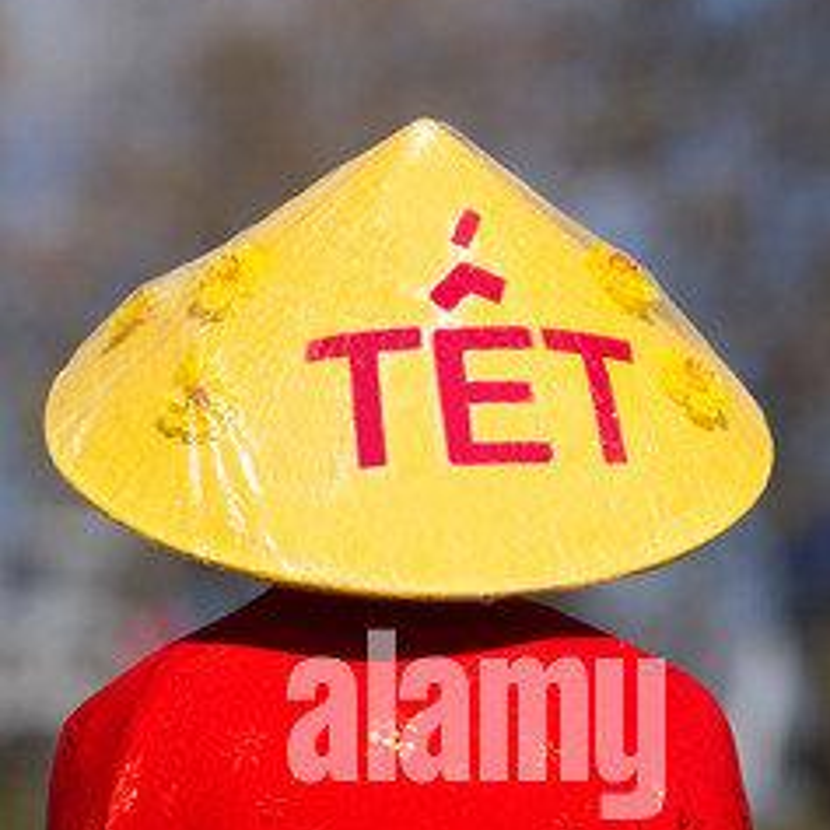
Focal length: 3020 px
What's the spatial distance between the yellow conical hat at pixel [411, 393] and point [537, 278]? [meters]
Looks like 0.12 metres.
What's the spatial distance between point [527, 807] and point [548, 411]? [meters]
Looks like 0.23 metres.
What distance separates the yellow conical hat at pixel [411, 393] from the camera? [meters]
Close to 1.71 metres.
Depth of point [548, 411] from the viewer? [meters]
Point [548, 411] sits about 1.73 metres away.
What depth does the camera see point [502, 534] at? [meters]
Estimated at 1.70 metres.
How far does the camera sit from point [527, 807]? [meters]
1.72 metres from the camera.
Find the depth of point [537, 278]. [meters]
The camera is 1.77 metres from point [537, 278].
